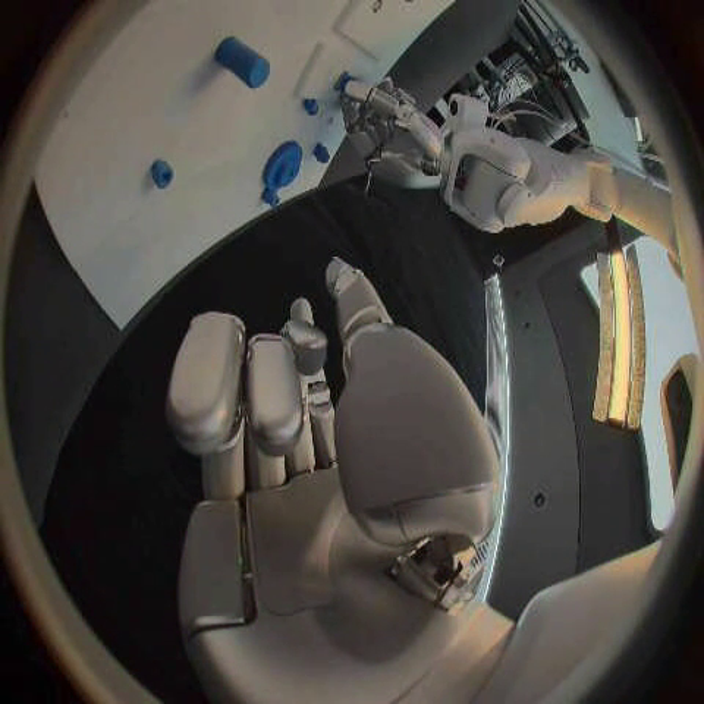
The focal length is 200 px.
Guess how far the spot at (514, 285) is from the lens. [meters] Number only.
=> 1.87
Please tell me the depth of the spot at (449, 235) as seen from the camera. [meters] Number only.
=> 1.70
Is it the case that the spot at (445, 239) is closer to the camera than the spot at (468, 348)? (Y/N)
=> N
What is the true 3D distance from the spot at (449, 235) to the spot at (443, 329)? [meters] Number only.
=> 1.05
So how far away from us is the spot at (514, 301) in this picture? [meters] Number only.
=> 1.79
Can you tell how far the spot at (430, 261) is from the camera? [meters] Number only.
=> 1.28
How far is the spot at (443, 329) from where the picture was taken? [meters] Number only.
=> 1.18
